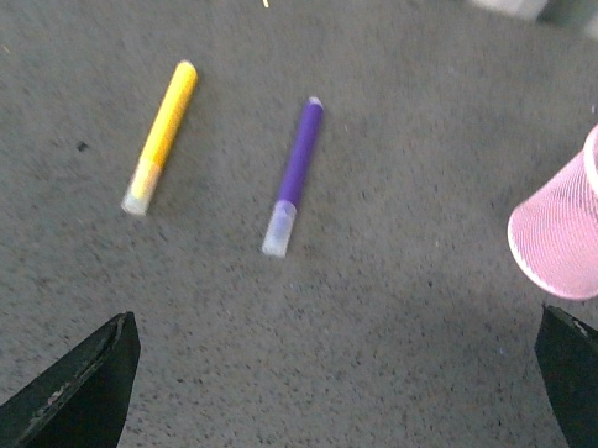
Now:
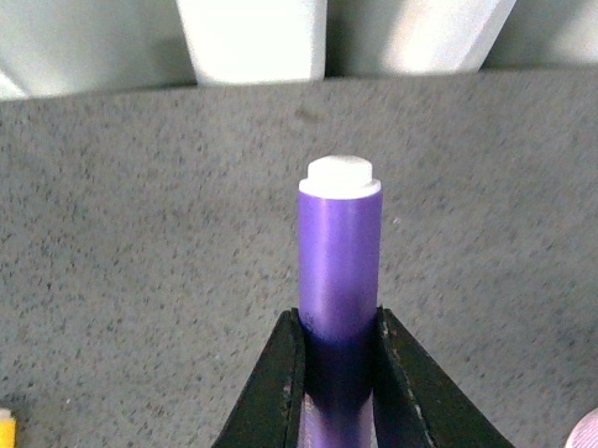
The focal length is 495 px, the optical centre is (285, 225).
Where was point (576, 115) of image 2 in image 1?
[584, 61]
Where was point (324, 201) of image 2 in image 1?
moved
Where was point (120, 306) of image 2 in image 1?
[273, 52]
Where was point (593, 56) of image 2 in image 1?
out of view
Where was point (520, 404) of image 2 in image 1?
[496, 175]
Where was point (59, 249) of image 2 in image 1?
[245, 15]
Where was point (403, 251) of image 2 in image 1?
[450, 85]
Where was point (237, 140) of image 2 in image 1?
[366, 1]
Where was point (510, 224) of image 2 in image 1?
[521, 96]
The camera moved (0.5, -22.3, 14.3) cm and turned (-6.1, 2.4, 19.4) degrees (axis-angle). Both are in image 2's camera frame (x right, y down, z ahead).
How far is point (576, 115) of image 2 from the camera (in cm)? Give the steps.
Match in image 1: (584, 61)
Lens distortion: small
With the camera's turn undone = (584, 61) rotated by (6.1, -2.4, -19.4) degrees = (490, -86)
Parallax in y = -86 − 115 = -201 px
Pixels from centre = -86 − 225 = -311 px
Depth = (focal length × move down − pixels from centre × move ahead) ÷ parallax = (495 × (-22.3) − (-311) × 14.3) ÷ (-201) = (-11038.5 − (-4447.3)) ÷ (-201) = -6591.2 ÷ (-201) = 32.8 cm
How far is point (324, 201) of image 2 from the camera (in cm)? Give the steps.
Match in image 1: it moved, so can't triangulate
Estimated depth ≈ 8.6 cm
